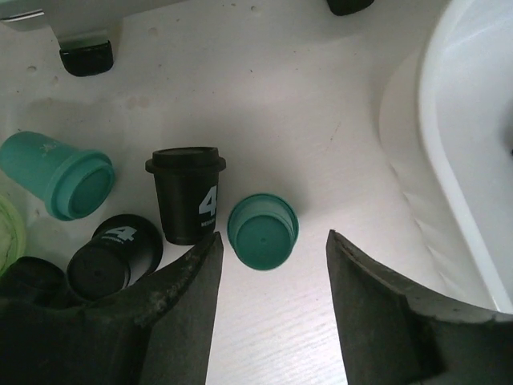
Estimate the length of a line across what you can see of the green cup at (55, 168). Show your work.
Physical size ≈ 2.7 cm
Endpoints: (45, 204), (63, 144)
Size in pixels = √((63 - 45)² + (204 - 144)²) = 63 px
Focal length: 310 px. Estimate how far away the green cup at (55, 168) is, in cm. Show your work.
Depth = focal length · physical size / size in pixels = 310 · 2.7 / 63 = 13.3 cm
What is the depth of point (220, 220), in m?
0.165
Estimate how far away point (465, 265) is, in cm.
11.8
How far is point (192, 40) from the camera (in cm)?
15.2
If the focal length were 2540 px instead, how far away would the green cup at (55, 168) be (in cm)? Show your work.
Depth = focal length · physical size / size in pixels = 2540 · 2.7 / 63 = 108.9 cm
